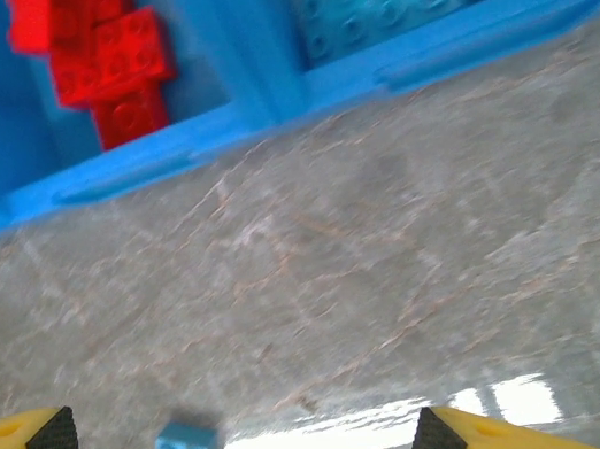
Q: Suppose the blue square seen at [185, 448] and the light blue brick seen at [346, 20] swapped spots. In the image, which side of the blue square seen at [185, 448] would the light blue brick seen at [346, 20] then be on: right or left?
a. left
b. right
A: a
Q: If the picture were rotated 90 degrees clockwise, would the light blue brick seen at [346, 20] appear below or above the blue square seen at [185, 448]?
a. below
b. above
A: a
